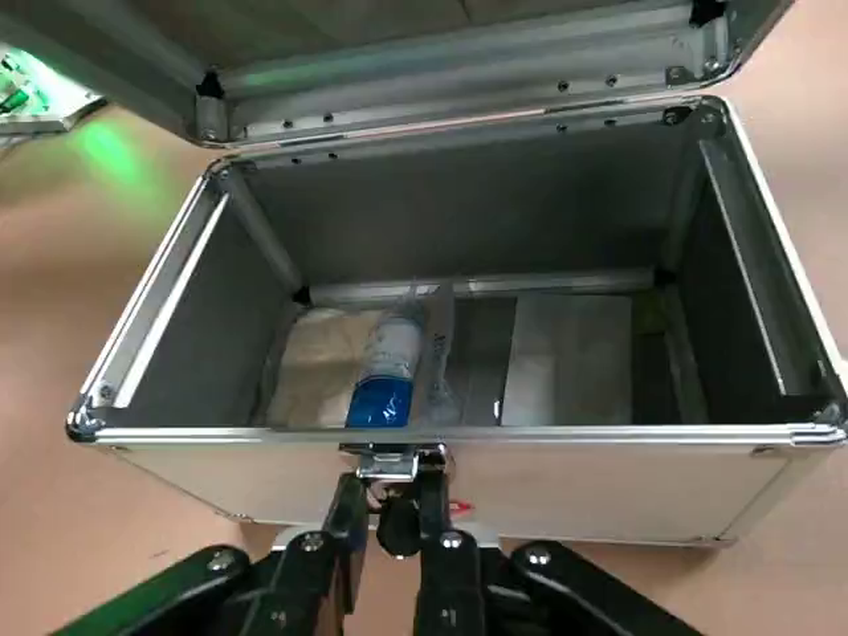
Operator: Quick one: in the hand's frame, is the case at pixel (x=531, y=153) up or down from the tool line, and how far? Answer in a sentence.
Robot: For the arm to point straight at the case at pixel (x=531, y=153), its up/down shift in the gripper's own frame is 0.124 metres up.
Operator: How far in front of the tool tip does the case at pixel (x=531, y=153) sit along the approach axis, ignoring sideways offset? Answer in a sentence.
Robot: The gripper's remaining advance to be level with the case at pixel (x=531, y=153) is 0.106 metres.
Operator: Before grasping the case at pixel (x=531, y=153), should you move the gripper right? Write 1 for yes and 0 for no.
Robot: 1
